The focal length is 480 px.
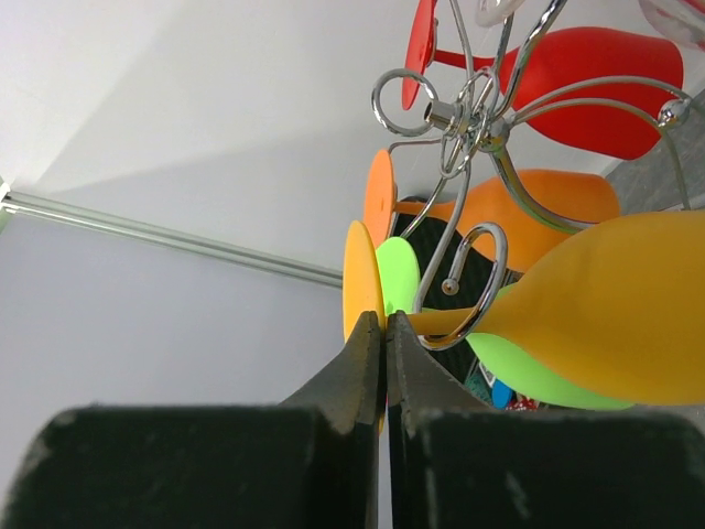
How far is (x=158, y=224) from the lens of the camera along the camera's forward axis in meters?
0.99

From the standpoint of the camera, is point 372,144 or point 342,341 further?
point 342,341

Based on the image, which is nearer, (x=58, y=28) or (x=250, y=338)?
(x=58, y=28)

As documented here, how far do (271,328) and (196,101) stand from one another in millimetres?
470

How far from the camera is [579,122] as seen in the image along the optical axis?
318mm

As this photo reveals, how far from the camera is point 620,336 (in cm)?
15.7

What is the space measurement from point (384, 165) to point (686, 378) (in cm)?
21.2

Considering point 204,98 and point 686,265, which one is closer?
point 686,265

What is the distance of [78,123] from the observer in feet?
2.53

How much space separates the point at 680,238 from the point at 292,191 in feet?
2.35

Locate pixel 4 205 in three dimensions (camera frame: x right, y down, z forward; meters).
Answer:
(-0.659, -0.112, 0.955)

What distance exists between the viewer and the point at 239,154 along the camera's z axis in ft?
2.54

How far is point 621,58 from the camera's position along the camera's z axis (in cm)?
28.8

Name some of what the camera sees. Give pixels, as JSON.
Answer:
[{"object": "red wine glass", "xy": [586, 88]}, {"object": "yellow wine glass", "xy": [674, 303]}]

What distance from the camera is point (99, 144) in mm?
808

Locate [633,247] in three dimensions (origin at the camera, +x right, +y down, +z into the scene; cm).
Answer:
(10.2, -0.6, 16.4)

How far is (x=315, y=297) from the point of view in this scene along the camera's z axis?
1043mm

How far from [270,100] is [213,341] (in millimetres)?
496
